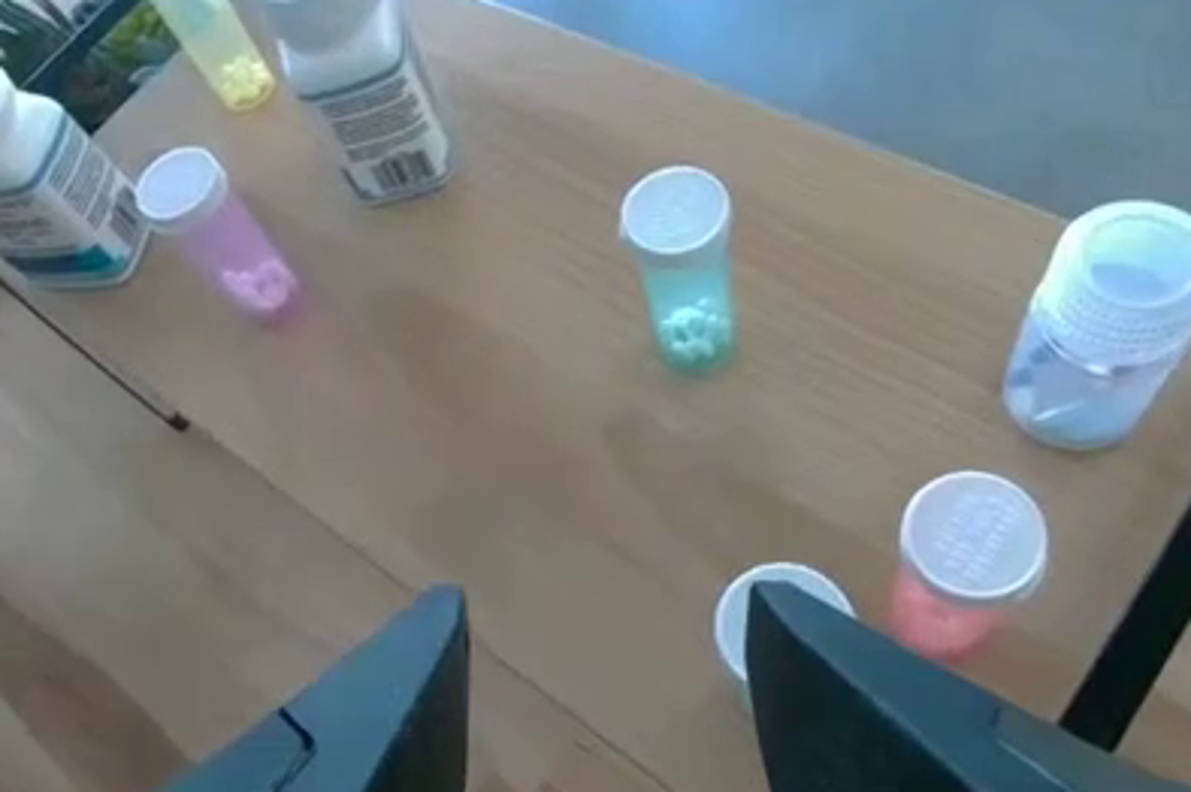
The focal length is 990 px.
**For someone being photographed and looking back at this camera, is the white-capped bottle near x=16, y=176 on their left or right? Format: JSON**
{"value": "right"}

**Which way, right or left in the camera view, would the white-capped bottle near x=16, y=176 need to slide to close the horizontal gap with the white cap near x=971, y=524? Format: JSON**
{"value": "right"}

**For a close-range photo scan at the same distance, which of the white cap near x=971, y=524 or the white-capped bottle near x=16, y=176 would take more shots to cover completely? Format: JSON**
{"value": "the white-capped bottle"}

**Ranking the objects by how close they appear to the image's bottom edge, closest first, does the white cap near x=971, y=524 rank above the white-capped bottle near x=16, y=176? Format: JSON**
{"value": "yes"}

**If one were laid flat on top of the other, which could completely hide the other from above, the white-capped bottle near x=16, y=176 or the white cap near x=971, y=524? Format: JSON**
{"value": "the white-capped bottle"}

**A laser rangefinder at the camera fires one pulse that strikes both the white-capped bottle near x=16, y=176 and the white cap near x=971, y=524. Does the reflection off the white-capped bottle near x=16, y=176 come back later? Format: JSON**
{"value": "yes"}

